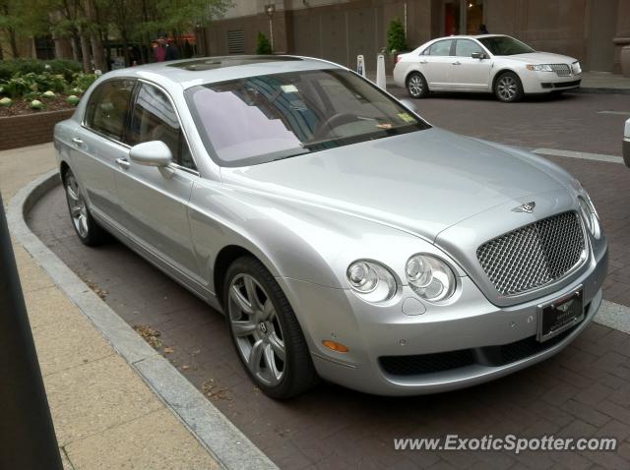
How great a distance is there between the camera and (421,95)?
17.1 m

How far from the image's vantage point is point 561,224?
3412mm

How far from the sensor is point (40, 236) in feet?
22.8

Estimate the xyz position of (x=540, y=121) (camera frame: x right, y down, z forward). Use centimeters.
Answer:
(405, -204, 1188)

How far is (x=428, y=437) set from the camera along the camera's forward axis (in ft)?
10.5

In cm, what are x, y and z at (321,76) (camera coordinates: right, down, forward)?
(5, -117, 486)

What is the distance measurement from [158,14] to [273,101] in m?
24.1

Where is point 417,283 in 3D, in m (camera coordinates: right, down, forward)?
(0.46, 0.22, 2.95)

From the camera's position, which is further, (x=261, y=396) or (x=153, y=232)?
(x=153, y=232)

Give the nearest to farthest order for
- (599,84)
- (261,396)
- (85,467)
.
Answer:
(85,467), (261,396), (599,84)

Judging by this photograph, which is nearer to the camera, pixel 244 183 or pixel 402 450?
pixel 402 450

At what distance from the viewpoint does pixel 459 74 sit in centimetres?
1568

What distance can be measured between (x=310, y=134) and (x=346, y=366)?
1754 millimetres

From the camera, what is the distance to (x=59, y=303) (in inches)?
193

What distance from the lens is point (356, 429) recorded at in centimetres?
333

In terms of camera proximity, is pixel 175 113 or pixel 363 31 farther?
pixel 363 31

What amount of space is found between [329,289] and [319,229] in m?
0.32

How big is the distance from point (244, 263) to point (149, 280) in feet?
7.56

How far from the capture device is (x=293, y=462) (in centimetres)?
311

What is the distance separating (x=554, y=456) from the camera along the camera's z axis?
3.01m

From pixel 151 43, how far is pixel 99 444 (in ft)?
87.7

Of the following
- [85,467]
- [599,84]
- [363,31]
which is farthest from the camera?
[363,31]

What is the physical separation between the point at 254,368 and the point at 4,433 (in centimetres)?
184
